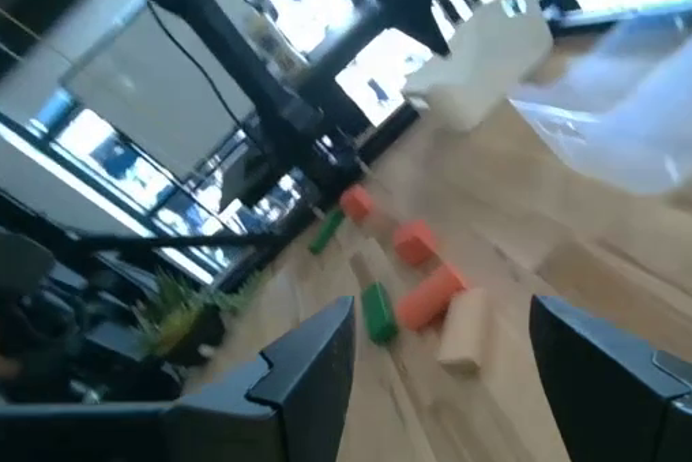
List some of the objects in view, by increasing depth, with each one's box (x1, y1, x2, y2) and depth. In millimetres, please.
1. tan wooden block: [437, 288, 492, 373], 324 mm
2. orange block: [395, 263, 467, 330], 371 mm
3. green block: [361, 282, 398, 345], 411 mm
4. orange block: [392, 221, 436, 266], 445 mm
5. green potted plant: [135, 273, 257, 367], 635 mm

